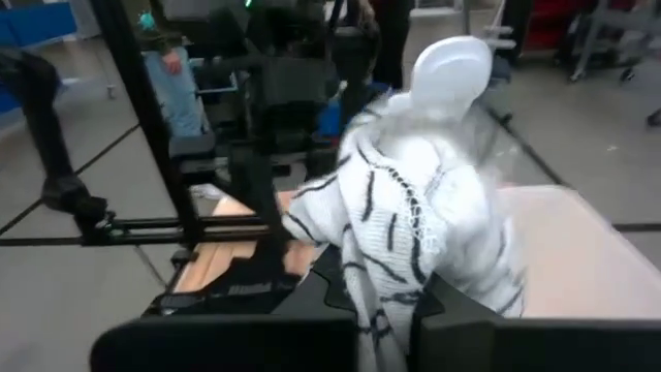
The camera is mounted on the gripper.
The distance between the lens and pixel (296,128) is 10.7 inches.
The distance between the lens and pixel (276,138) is 10.6 inches.
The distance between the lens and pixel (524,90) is 143.4 inches.
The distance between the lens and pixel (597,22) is 138.1 inches.
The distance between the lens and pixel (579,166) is 94.3 inches.
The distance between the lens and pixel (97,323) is 60.0 inches.
